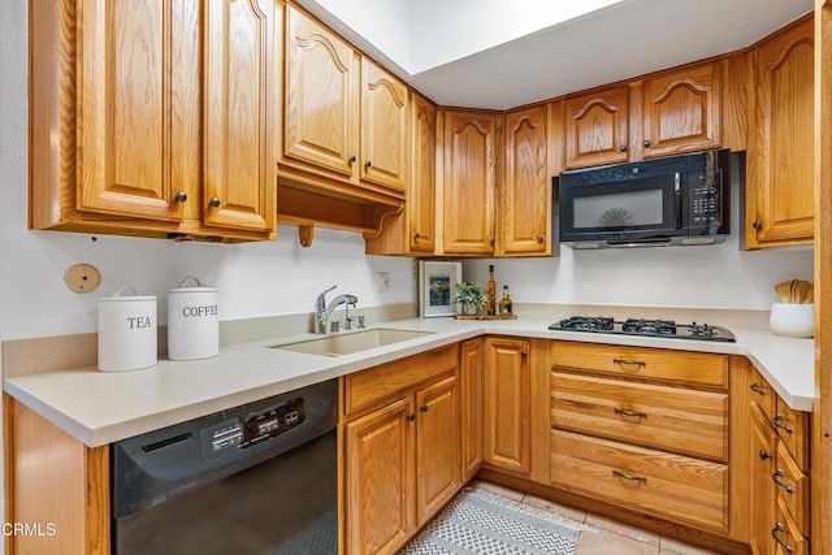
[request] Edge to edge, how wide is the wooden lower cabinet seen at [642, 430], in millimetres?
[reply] 797 millimetres
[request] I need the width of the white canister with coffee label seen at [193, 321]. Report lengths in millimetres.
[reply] 138 millimetres
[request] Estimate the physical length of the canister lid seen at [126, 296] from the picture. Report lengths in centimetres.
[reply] 14 centimetres
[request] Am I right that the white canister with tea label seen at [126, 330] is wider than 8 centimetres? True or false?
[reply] true
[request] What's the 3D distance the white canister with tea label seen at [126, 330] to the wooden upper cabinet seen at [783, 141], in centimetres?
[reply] 206 centimetres
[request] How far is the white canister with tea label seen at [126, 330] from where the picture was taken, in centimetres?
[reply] 117 centimetres
